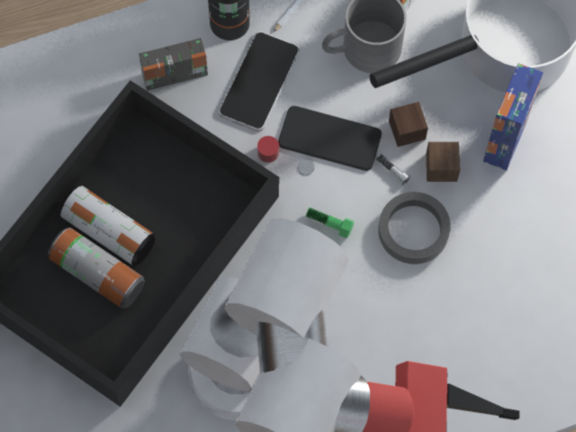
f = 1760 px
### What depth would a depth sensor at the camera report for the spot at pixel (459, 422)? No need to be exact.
2.4 m

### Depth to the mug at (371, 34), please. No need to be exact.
2.6 m

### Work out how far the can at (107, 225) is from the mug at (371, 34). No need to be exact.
0.5 m

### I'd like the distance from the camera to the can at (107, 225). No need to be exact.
2.5 m

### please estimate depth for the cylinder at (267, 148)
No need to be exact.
2.5 m

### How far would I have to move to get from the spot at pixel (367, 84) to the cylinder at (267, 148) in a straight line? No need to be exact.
0.2 m

